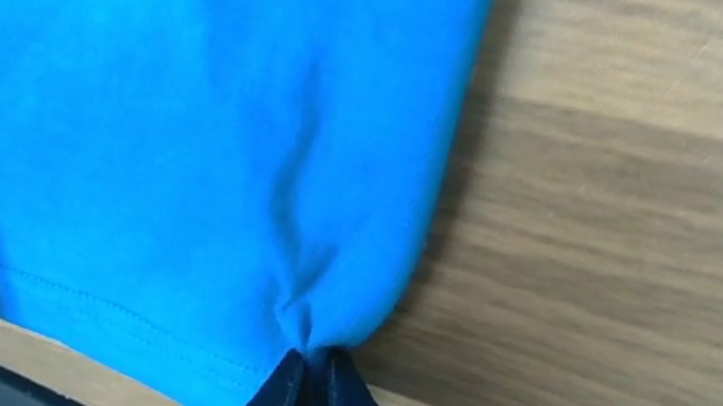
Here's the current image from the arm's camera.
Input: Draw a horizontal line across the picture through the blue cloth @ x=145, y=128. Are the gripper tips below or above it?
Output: below
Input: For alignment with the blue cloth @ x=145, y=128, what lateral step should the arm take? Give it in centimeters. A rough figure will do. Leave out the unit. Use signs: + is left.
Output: +3
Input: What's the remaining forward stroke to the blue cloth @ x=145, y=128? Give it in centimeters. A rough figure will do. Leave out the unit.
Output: 3
